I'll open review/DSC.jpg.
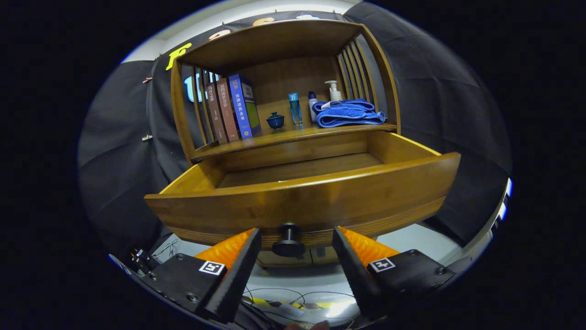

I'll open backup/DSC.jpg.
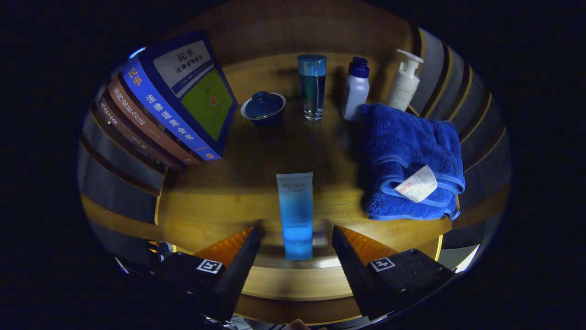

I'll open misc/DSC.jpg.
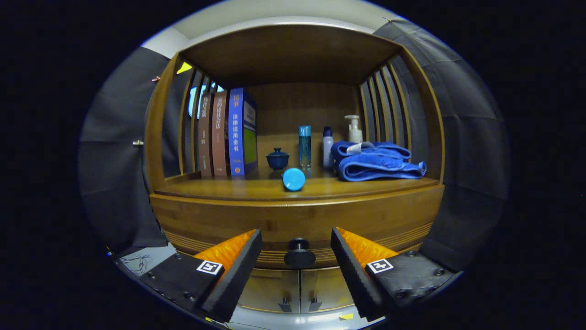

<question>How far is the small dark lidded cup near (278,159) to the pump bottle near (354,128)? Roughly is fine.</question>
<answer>Somewhere around 26 cm.</answer>
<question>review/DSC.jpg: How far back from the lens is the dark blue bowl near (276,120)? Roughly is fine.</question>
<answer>That's 50 cm.</answer>
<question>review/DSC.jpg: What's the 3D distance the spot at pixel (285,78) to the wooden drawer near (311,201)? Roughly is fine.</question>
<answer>Looks like 62 cm.</answer>
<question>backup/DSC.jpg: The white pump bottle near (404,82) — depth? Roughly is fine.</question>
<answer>Estimated at 15 cm.</answer>
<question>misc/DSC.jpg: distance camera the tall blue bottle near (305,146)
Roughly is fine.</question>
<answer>That's 42 cm.</answer>
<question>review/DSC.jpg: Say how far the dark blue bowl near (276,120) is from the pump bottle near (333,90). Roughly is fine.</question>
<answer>It's about 26 cm.</answer>
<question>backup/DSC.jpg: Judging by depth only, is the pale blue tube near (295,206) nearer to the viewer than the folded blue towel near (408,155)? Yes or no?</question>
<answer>no</answer>
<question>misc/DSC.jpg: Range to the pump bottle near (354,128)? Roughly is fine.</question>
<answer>Its depth is about 43 cm.</answer>
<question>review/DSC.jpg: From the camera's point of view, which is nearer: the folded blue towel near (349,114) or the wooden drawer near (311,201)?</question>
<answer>That would be the wooden drawer.</answer>
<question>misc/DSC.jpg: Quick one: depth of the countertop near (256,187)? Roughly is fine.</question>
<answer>Around 24 cm.</answer>
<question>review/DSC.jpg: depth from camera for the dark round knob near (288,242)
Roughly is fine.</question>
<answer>12 cm or so.</answer>
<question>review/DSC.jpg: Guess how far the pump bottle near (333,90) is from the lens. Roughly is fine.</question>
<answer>48 cm, roughly.</answer>
